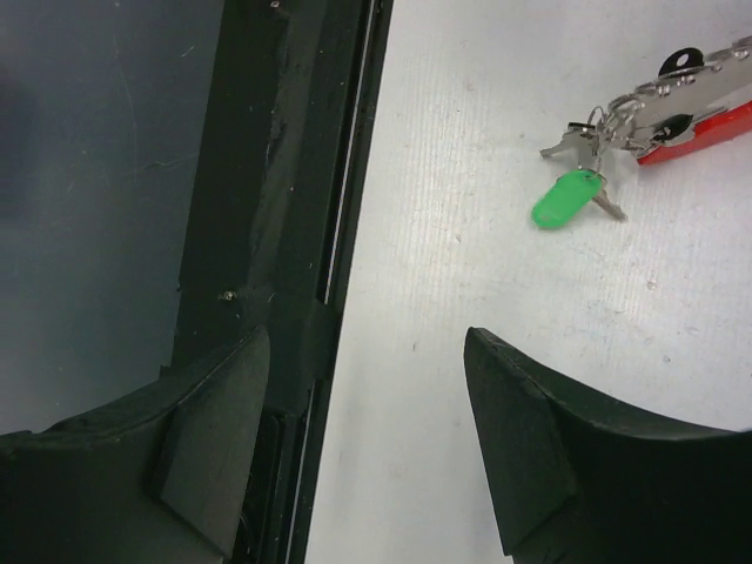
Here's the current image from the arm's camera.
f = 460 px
Q1. Were the photo reflected across its horizontal midline, where would the glossy red handle end up, right or left?
[A] left
[B] right
A1. B

Q2. For a person facing the camera, which one is on their left, the glossy red handle or the green key at pixel (x=581, y=185)?
[A] the green key
[B] the glossy red handle
A2. B

Q3. To make the centring error on the green key at pixel (x=581, y=185) worse, should the camera be rotated right or left?
[A] left
[B] right
A3. A

